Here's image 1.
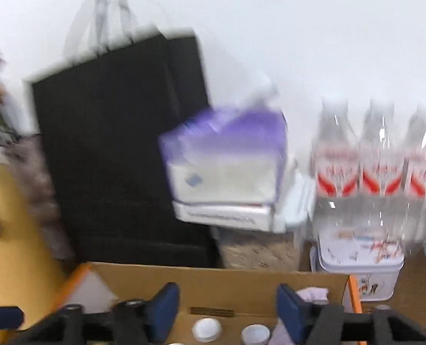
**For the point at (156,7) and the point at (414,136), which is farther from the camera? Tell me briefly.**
The point at (156,7), by depth.

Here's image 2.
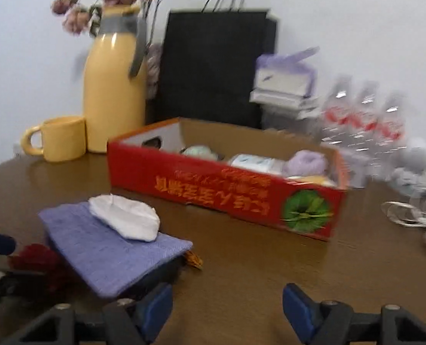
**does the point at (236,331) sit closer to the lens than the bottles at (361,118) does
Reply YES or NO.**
YES

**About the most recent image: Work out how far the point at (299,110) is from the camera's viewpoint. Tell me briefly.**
I'd say 50.7cm.

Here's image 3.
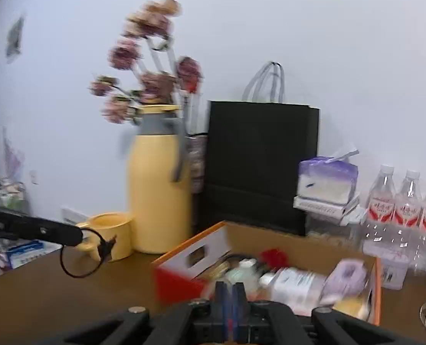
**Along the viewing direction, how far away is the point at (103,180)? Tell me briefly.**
Roughly 109.6cm.

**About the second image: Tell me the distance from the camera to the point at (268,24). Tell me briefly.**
Maybe 52.5cm.

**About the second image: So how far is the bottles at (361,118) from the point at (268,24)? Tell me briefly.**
They're about 27.6cm apart.

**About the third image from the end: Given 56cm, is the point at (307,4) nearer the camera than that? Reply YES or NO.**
YES

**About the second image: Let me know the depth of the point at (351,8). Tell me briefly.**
Estimated at 52.3cm.

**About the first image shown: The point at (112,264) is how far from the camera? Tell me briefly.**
32.5cm.

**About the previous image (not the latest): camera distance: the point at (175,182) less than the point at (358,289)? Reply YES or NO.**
NO

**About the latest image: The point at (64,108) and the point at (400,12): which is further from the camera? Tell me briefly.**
I think the point at (64,108).

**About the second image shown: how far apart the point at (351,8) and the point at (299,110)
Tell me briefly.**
Straight line: 31.0cm.

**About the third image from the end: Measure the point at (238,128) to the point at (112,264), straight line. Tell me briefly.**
They're about 22.6cm apart.

